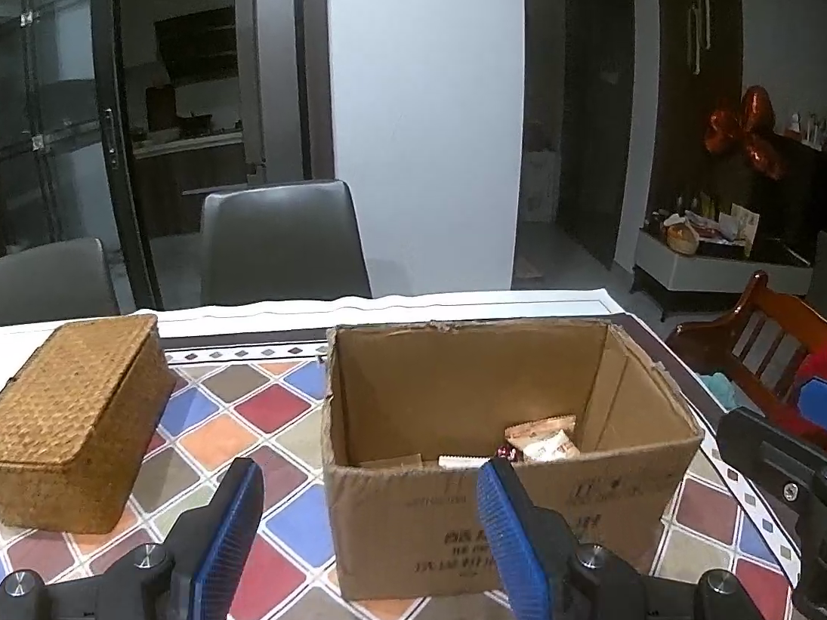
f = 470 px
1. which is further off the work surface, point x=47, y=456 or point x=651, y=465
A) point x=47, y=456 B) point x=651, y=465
B
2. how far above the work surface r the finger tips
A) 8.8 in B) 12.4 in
A
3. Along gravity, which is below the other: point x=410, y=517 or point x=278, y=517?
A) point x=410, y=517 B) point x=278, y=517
B
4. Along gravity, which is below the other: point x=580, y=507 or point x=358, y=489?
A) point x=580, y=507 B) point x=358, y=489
A
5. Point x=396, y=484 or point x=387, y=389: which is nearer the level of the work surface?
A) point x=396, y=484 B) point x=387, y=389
B
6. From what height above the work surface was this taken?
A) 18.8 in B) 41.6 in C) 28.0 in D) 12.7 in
D
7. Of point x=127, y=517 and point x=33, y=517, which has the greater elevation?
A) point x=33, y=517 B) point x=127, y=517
A
